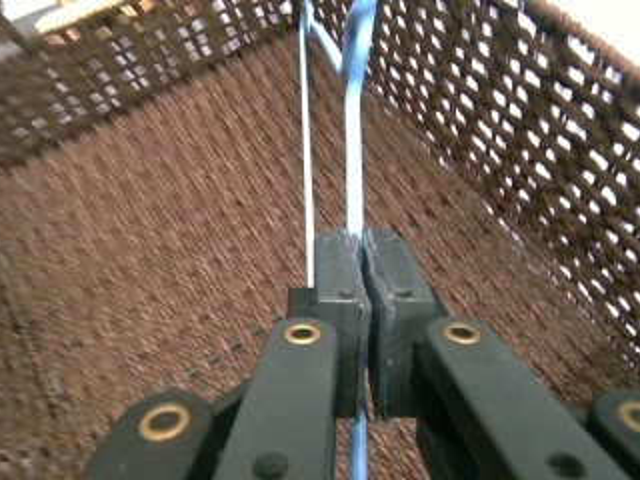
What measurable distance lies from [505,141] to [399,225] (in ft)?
0.234

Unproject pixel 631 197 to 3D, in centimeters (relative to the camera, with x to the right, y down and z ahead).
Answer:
(12.2, -1.7, 17.1)

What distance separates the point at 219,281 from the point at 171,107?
0.441 ft

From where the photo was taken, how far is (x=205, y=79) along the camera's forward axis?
30.6 centimetres

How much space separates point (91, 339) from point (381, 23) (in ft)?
0.781

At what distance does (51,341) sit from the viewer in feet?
0.754

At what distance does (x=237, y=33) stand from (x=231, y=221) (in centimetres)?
14.1

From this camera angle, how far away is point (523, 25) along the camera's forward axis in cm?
17.4

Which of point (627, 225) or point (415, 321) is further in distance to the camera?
point (627, 225)

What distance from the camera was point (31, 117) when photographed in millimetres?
264

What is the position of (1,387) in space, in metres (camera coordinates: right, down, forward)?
(-0.143, 0.066, 0.191)

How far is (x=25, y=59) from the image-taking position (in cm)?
23.9

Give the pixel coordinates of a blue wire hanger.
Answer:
(353, 121)

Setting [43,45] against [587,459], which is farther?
[43,45]

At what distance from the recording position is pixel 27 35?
23.1cm

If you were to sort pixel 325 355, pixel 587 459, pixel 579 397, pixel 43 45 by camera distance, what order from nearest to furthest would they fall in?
pixel 587 459 < pixel 325 355 < pixel 579 397 < pixel 43 45

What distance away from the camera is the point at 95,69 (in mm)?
265

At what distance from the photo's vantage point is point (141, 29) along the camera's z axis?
264 millimetres
